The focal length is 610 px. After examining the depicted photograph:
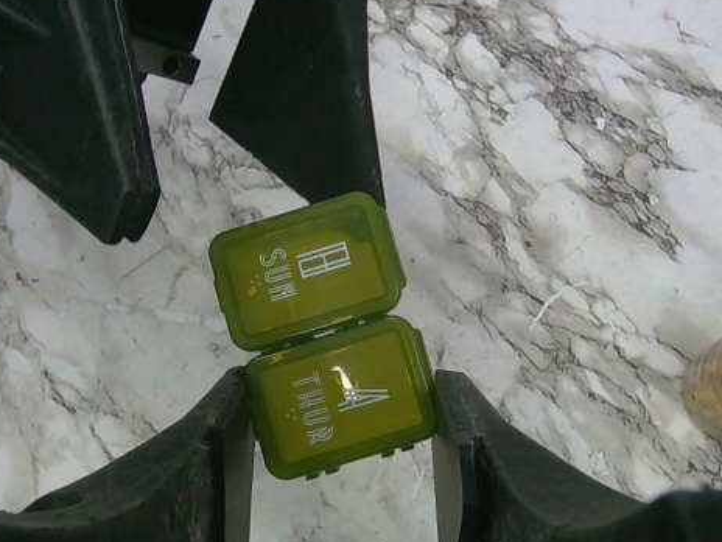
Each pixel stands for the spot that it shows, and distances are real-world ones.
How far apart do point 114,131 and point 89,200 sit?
0.013 meters

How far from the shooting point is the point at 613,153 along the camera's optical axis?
0.344 m

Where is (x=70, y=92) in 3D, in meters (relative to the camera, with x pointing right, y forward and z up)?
(-0.049, 0.106, 0.030)

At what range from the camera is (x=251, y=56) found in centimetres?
18.8

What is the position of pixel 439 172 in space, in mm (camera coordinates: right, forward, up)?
(44, 346, 55)

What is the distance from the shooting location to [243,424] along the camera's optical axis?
0.121 m

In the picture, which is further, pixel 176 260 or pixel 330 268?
pixel 176 260

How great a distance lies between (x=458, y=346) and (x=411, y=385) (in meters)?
0.178

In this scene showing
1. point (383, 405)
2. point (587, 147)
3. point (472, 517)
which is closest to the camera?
point (472, 517)

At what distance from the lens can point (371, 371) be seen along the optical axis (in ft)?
0.437

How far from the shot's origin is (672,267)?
0.315 metres

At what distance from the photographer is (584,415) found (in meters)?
0.288

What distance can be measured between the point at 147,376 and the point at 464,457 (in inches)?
9.78

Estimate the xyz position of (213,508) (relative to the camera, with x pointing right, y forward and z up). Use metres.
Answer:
(-0.023, 0.096, -0.038)

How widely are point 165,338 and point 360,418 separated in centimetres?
21.1

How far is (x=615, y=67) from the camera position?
36.7cm

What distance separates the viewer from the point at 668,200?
33.0 centimetres

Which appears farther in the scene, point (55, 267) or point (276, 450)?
point (55, 267)

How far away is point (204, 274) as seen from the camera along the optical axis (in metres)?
0.330

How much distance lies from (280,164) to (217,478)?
106 millimetres

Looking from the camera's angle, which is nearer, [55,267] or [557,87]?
[55,267]

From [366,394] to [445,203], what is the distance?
0.220m

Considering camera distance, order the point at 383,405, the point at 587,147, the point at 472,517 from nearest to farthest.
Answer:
the point at 472,517
the point at 383,405
the point at 587,147
